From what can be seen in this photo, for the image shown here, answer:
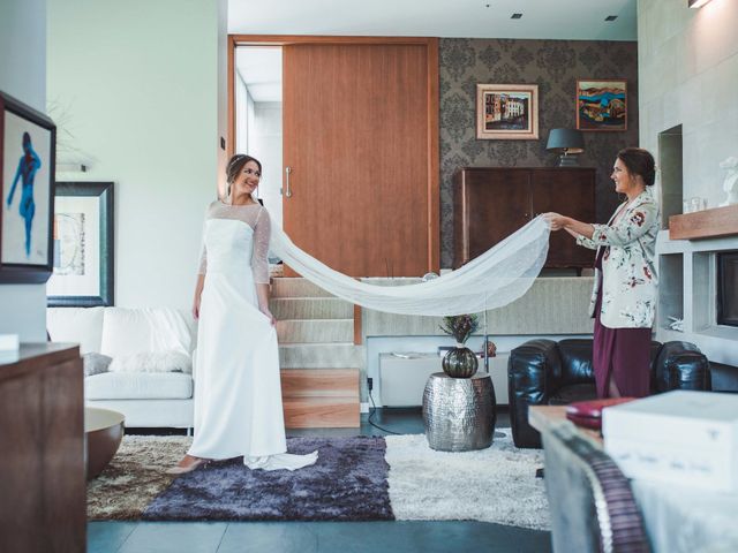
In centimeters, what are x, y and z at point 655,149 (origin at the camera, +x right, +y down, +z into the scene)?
(256, -114, 621)

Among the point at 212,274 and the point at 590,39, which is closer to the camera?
the point at 212,274

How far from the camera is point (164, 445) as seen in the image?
13.7 feet

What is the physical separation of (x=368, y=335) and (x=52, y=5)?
3.75 m

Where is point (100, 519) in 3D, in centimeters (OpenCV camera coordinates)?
(-111, 101, 288)

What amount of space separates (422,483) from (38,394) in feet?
7.10

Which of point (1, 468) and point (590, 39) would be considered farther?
point (590, 39)

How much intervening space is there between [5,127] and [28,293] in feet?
1.82

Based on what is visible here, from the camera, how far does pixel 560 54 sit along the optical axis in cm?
781

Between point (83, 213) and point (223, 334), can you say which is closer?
point (223, 334)

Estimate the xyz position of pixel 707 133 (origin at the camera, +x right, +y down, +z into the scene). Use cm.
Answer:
(259, -110, 533)

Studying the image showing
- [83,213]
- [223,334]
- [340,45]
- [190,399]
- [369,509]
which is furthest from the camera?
[340,45]

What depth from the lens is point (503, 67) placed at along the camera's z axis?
25.5 feet

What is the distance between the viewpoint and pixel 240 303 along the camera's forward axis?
3666mm

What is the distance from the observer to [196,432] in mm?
3672

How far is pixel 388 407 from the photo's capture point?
551cm

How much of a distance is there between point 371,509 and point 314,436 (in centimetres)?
160

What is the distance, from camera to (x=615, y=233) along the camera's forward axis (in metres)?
2.86

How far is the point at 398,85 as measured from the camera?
774 centimetres

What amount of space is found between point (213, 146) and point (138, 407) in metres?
2.30

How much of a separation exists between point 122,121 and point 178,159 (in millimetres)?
555

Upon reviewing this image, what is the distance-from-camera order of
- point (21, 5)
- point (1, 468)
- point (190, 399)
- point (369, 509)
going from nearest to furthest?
point (1, 468)
point (21, 5)
point (369, 509)
point (190, 399)

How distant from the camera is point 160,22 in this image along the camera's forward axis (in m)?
5.76
